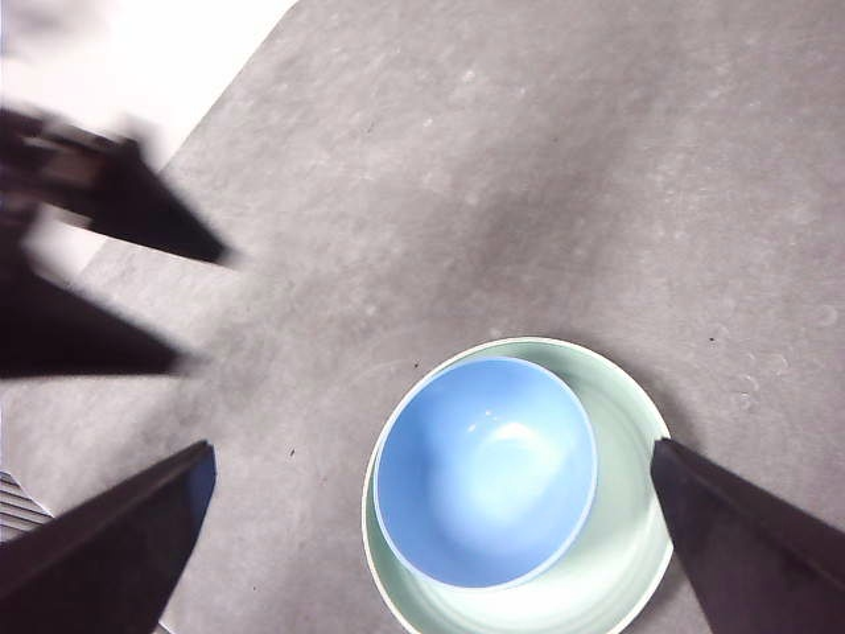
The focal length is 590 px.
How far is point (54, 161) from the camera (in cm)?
21.8
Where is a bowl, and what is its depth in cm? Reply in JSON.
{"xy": [485, 465], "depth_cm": 39.7}
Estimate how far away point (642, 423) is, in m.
0.364
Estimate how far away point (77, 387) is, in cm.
65.1
